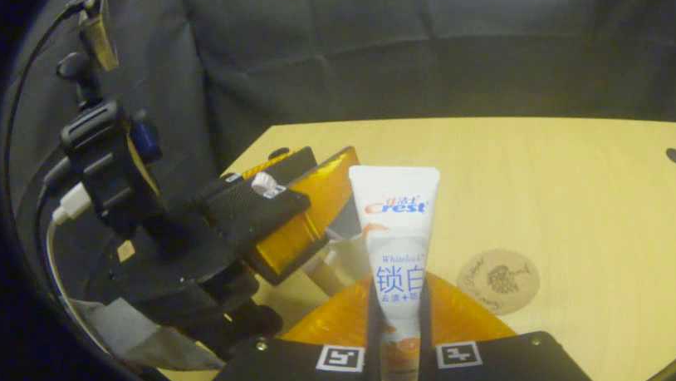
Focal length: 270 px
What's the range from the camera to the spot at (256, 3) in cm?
58.0 cm
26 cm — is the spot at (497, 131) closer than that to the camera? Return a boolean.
false
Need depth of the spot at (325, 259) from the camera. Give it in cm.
23.6 cm
